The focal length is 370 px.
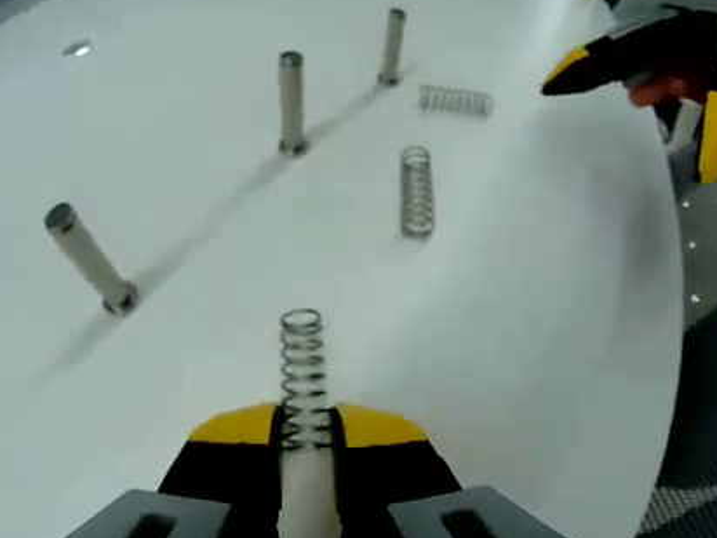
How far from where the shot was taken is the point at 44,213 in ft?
0.493

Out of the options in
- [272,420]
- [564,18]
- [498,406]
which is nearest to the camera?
[272,420]

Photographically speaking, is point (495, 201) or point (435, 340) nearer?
point (435, 340)

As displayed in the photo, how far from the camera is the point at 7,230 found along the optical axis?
0.140m

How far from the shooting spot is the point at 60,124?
19.2 centimetres

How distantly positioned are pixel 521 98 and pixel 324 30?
19.3 centimetres

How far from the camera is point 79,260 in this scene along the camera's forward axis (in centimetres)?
9.6

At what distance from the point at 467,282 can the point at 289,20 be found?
31.8cm

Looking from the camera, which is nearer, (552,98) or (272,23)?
(552,98)

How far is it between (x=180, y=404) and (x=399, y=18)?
0.822ft

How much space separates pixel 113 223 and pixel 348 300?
0.403 ft

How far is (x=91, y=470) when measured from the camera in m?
0.096

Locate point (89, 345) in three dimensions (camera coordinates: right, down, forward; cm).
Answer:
(-10.9, 3.5, 12.1)

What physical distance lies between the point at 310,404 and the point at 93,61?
365 millimetres

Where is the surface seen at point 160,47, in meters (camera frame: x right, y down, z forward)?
(-0.178, -0.206, 0.262)

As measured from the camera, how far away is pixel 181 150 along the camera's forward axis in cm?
18.7

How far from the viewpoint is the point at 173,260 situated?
149mm

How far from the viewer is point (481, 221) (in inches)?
7.22

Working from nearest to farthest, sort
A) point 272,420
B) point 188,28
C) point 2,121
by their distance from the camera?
1. point 272,420
2. point 2,121
3. point 188,28

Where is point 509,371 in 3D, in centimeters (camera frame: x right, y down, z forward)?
(6.4, 4.3, 14.2)

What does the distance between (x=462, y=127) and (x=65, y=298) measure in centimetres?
25.1

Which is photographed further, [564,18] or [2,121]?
[564,18]

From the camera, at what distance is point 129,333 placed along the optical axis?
0.128m
